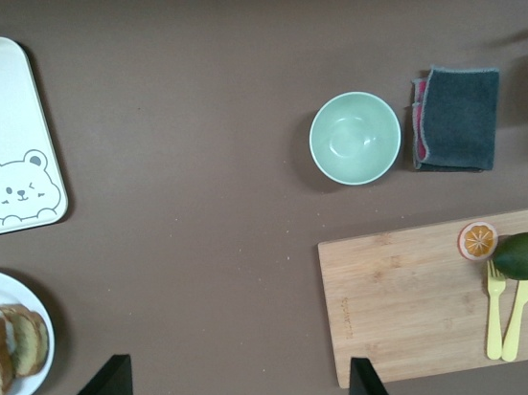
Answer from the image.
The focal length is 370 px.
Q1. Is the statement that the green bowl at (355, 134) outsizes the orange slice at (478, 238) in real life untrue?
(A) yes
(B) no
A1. B

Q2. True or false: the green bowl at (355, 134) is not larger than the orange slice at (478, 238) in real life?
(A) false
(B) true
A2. A

